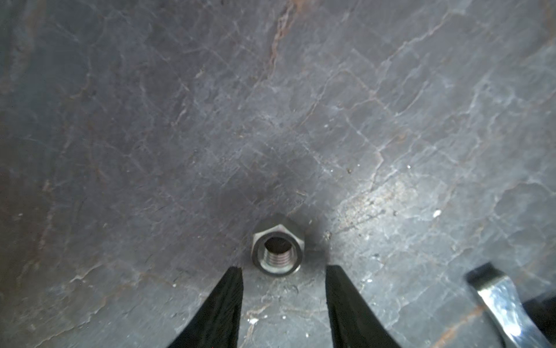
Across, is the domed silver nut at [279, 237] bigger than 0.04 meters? no
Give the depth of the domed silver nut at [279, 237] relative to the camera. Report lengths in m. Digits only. 0.10
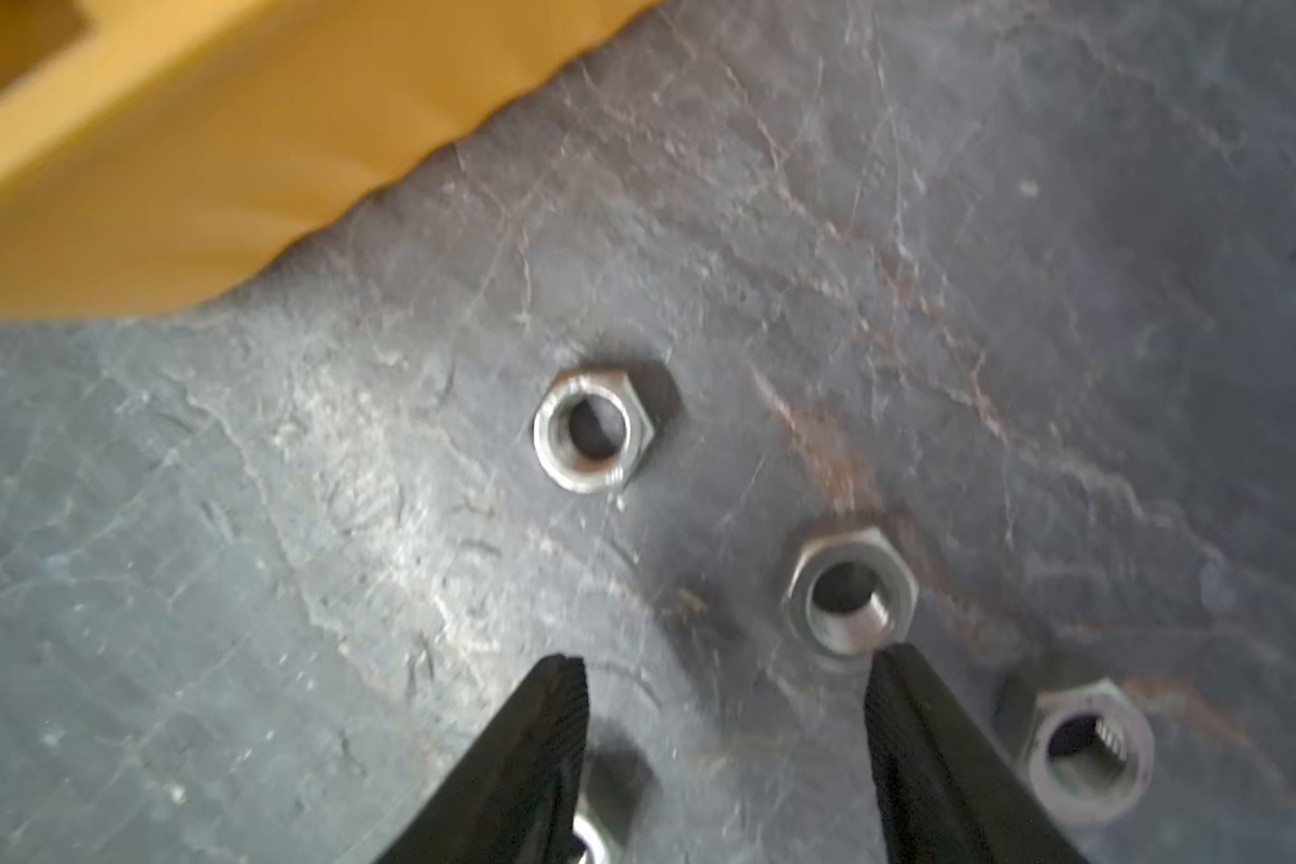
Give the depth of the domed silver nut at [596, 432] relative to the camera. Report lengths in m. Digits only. 0.12
